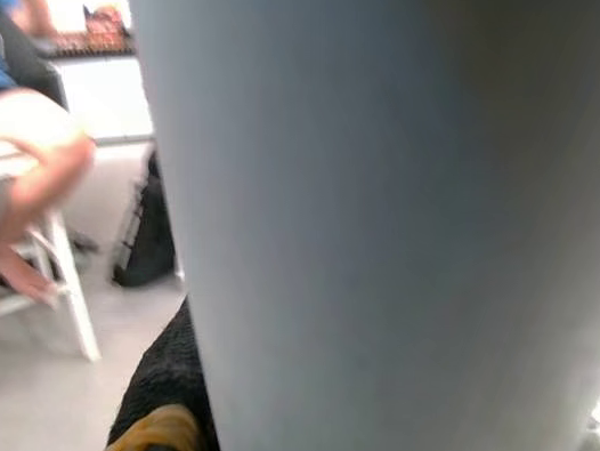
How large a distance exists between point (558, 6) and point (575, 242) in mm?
24

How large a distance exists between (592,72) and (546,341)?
0.101 ft

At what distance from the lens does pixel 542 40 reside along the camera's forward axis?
41 mm

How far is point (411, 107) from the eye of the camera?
0.04m

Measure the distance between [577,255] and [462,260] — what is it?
1.3 centimetres

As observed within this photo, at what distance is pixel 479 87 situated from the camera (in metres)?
0.04

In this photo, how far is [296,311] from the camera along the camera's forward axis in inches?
2.16

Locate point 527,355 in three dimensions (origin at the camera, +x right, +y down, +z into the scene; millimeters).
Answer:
(27, 15, 55)

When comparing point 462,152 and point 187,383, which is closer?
point 462,152

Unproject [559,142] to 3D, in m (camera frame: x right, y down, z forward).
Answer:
(0.025, -0.008, 0.044)

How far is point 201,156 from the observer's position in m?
0.05

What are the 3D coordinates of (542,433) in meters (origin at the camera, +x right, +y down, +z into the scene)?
(0.032, 0.028, 0.062)

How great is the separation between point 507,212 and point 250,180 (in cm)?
2.7

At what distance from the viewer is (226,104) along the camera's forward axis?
0.05 metres

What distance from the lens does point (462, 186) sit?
4.7 centimetres

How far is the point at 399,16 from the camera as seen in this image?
4.1 centimetres

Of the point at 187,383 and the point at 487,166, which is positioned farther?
the point at 187,383

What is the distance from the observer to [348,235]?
1.97 inches

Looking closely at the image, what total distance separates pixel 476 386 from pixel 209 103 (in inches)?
1.79

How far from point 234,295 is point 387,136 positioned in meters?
0.03
